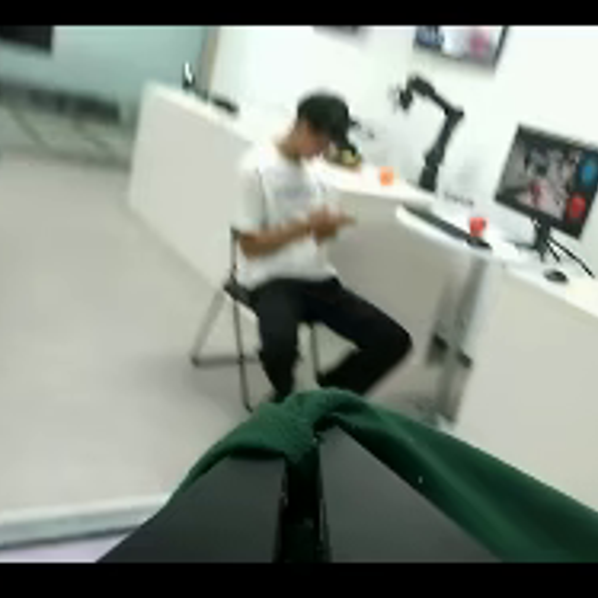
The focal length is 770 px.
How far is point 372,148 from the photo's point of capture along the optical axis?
4234 mm

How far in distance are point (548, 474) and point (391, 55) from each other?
249.2cm

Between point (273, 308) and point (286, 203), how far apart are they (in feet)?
1.256

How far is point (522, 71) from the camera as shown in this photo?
11.383 feet

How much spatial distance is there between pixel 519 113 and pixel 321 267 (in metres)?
1.460

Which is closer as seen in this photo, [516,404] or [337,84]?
[516,404]

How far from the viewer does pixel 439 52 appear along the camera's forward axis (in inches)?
151.33

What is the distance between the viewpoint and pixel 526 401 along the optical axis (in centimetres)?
259.0

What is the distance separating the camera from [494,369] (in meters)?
2.698

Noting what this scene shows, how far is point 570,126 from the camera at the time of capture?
328.4 cm

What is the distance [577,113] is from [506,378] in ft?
4.262

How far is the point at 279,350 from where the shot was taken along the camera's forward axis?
237.0cm

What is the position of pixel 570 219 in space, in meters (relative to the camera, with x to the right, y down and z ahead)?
(1.020, -0.301, 2.903)

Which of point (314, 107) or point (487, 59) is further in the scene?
point (487, 59)

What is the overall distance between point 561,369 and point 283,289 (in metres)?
0.932

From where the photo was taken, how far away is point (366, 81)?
14.041 ft

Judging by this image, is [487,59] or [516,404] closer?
[516,404]

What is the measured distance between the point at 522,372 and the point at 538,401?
0.112 meters

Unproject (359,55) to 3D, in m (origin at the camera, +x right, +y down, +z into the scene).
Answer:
(0.340, -1.364, 4.323)

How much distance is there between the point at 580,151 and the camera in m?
2.864

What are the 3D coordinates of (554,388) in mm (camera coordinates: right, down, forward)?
(827, 290, 2494)
